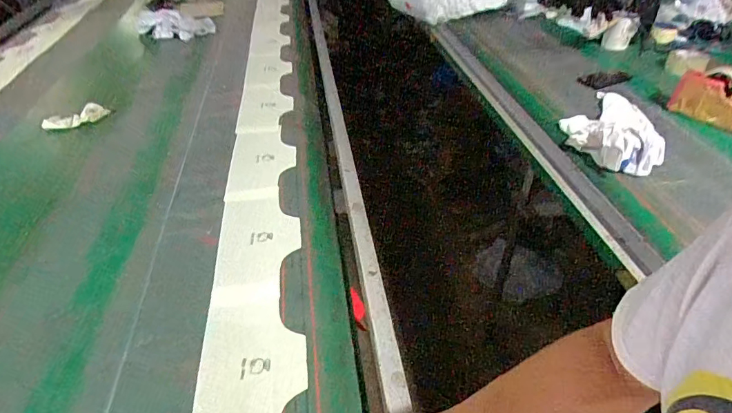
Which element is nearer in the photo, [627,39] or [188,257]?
[188,257]

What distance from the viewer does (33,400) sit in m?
0.582

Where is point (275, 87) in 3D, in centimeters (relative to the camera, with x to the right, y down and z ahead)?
(-26.1, -34.2, 122.8)

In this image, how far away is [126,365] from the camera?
1.981ft

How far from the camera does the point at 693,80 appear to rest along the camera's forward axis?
1.127 m

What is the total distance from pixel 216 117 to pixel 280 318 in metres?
0.684

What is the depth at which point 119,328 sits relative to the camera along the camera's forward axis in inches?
26.06

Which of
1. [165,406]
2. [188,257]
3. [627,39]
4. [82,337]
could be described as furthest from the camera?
[627,39]

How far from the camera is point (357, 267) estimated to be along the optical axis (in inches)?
30.69

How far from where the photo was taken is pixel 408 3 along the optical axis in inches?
65.99

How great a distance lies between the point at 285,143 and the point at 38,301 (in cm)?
58.4

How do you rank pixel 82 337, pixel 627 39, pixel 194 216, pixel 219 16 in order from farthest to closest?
pixel 219 16 > pixel 627 39 > pixel 194 216 > pixel 82 337

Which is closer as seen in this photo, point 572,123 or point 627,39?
point 572,123

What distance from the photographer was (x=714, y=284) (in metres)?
0.263

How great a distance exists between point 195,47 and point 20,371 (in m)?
1.206

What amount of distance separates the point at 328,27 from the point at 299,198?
6.247 feet

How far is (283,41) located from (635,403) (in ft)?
4.806

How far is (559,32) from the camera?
164.0cm

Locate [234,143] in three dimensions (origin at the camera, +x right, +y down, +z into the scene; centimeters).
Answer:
(-32.3, -15.5, 104.9)

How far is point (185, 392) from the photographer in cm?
57.9

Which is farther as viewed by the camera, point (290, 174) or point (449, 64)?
point (449, 64)

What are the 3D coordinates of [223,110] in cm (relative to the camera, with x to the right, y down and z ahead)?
(-39.3, -26.4, 117.7)

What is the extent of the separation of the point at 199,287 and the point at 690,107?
1.237 m
